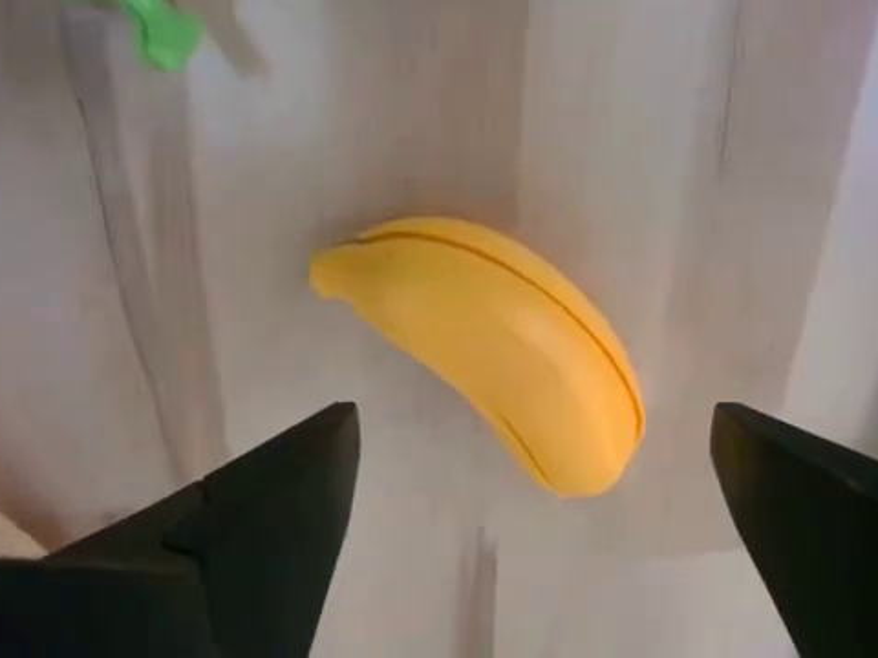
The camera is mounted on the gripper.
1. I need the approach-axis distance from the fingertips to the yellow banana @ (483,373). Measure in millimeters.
It's 28 millimeters.
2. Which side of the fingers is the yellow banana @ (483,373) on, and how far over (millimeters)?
Should be 13 millimeters to the left.
